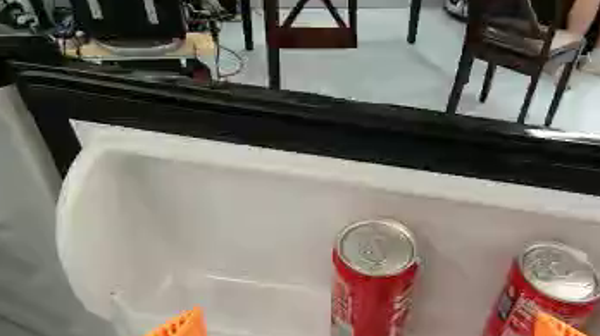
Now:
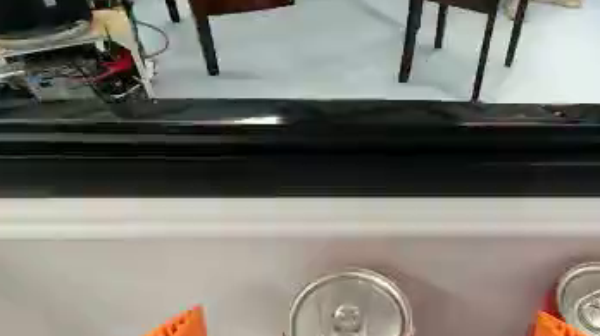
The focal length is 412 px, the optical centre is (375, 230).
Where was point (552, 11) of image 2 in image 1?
[596, 81]
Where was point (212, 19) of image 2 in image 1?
[282, 52]
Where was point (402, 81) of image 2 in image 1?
hidden
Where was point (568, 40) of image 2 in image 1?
out of view
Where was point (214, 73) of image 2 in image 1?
hidden
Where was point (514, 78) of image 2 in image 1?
hidden
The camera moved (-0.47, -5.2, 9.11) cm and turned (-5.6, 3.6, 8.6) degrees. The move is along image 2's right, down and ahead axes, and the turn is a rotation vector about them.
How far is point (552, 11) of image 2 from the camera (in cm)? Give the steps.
Same point in image 1: (596, 81)
Lens distortion: small
With the camera's turn undone = (596, 81) rotated by (5.6, -3.6, -8.6) degrees = (545, 9)
Parallax in x = 545 − 552 = -7 px, too small to triangulate
Depth by eye ≈ 254.3 cm
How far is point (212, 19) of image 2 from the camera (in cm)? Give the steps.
Same point in image 1: (282, 52)
Lens distortion: small
With the camera's turn undone = (282, 52) rotated by (5.6, -3.6, -8.6) degrees = (219, 17)
Parallax in x = 219 − 212 = 7 px, too small to triangulate
Depth by eye ≈ 230.1 cm
